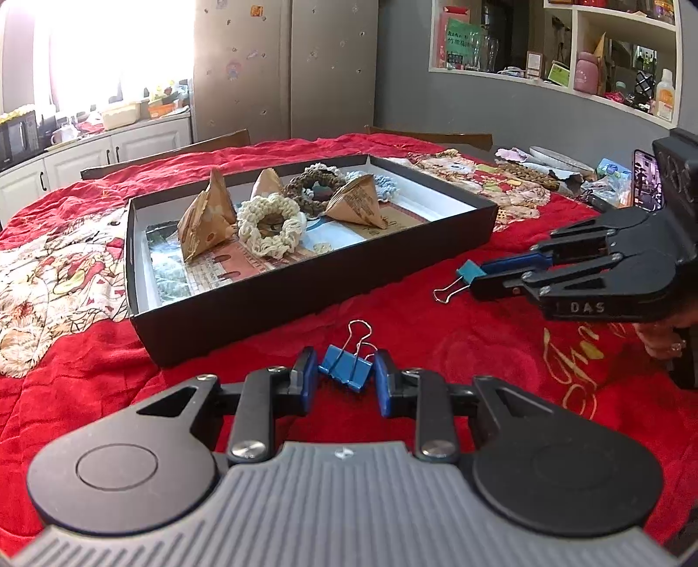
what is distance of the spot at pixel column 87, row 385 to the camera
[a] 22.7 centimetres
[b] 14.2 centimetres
b
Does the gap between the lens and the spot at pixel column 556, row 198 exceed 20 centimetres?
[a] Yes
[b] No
a
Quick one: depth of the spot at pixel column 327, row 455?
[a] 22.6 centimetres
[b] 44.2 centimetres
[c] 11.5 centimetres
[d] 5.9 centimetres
d
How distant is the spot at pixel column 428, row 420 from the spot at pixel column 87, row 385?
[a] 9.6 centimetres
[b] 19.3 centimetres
b
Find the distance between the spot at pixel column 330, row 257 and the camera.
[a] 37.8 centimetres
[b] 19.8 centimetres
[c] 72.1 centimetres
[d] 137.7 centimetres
b
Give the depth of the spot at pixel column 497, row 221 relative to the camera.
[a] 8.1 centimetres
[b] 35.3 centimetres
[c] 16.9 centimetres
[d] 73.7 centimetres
b
